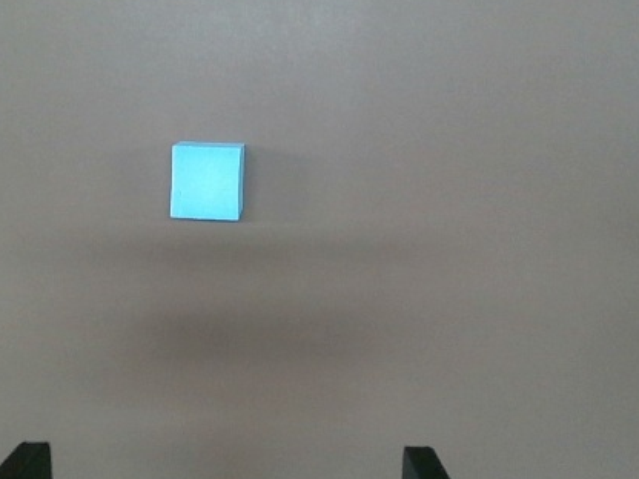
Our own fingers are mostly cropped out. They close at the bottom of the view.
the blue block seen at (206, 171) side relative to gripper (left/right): left
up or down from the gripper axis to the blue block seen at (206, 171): up
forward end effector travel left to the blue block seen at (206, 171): 13.7 inches
